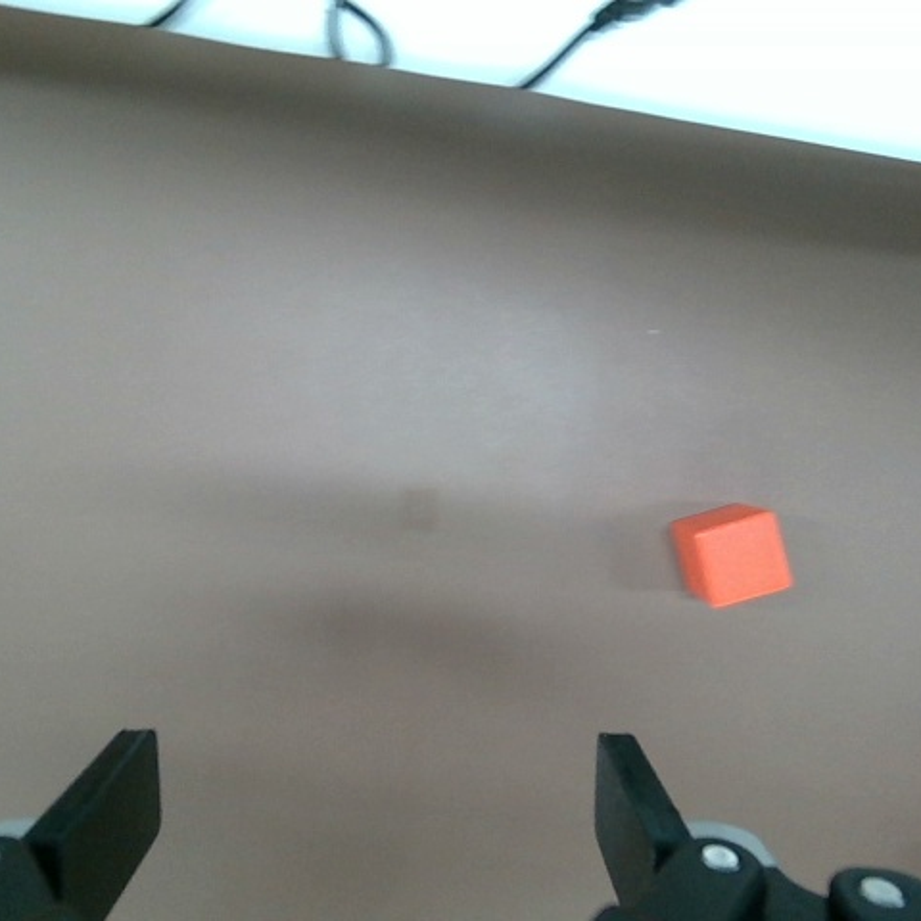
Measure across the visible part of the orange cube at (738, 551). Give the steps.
Real size ≈ 6.3 cm
Edges: (681, 568), (781, 540)
Apparent size = √((781 − 681)² + (568 − 540)²) = 104 px
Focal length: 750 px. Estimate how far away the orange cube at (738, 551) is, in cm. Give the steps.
Depth = focal length × real size ÷ apparent size = 750 × 6.3 ÷ 104 = 45.4 cm
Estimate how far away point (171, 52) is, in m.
0.486
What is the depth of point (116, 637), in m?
0.510
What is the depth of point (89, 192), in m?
0.492
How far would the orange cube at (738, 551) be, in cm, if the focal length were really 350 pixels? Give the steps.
Depth = focal length × real size ÷ apparent size = 350 × 6.3 ÷ 104 = 21.2 cm
